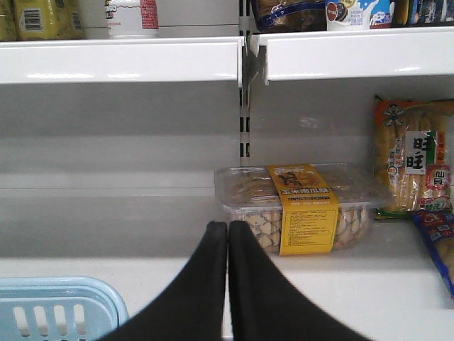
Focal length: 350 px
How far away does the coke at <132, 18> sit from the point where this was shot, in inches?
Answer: It's 13.5 inches away.
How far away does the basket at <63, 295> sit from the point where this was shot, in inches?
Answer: It's 12.1 inches away.
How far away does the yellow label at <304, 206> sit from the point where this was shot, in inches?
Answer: It's 17.7 inches away.
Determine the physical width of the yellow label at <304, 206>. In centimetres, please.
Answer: 7.2 centimetres, roughly.
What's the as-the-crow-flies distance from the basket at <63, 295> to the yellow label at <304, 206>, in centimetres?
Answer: Straight line: 28.9 centimetres.
